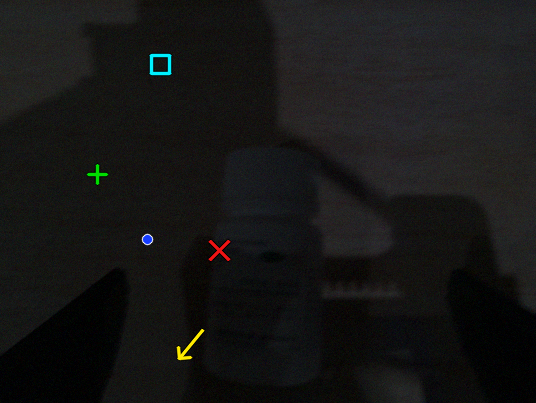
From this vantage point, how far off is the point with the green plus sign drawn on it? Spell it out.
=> thirteen centimetres
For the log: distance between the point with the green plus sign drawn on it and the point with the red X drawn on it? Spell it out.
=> six centimetres
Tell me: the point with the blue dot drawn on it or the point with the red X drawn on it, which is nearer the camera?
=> the point with the red X drawn on it
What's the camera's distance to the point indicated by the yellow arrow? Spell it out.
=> twelve centimetres
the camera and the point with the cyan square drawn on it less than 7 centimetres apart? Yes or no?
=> no
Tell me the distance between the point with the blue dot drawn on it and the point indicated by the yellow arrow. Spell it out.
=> four centimetres
